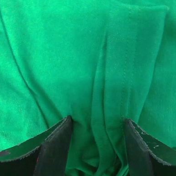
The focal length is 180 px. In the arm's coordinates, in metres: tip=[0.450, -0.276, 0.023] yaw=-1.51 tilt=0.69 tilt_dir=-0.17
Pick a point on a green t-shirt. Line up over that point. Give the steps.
Green t-shirt: pixel (28, 59)
Where the gripper would land: (97, 121)
Error right in the picture: about -0.054 m
Error up in the picture: about 0.051 m
Picture right, in the arm's axes = (cos(yaw), sin(yaw)) = (cos(-1.51), sin(-1.51)) = (0.061, -0.998)
Picture up, in the arm's axes = (-sin(yaw), cos(yaw)) = (0.998, 0.061)
Move = error right * picture right + error up * picture up = -0.054 * (0.061, -0.998) + 0.051 * (0.998, 0.061) = (0.048, 0.057) m
Target = tip + move = (0.450, -0.276) + (0.048, 0.057) = (0.498, -0.219) m
Length of the move = sqrt(0.048^2 + 0.057^2) = 0.075 m
Lined up before the move (within 0.02 m)? 0.075 >= 0.02, so no
